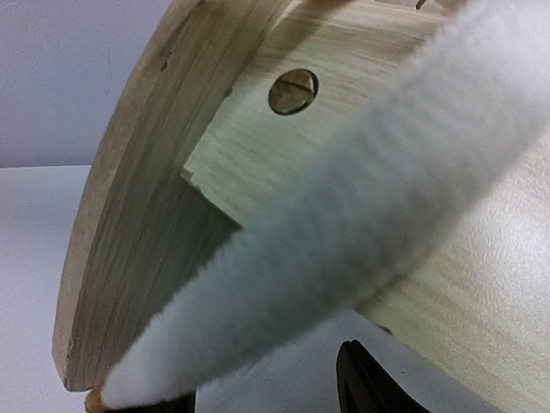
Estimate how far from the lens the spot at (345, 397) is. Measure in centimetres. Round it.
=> 8 cm, roughly.
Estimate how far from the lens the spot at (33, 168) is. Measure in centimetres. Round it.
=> 31 cm, roughly.
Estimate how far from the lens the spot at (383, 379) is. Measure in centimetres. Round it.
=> 7 cm, roughly.
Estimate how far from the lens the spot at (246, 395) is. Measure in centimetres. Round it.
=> 16 cm, roughly.
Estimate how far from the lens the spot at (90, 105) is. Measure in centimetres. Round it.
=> 37 cm, roughly.
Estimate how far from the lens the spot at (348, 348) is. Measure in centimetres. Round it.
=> 9 cm, roughly.
